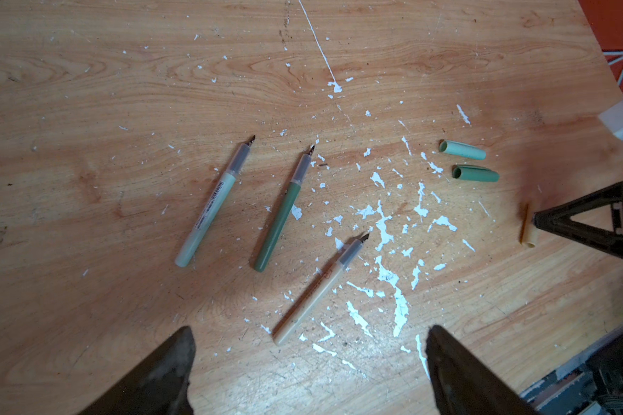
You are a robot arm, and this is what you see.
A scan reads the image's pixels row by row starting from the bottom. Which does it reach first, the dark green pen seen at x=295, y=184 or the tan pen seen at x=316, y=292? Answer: the tan pen
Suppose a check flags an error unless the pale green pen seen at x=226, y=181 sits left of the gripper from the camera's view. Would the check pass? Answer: yes
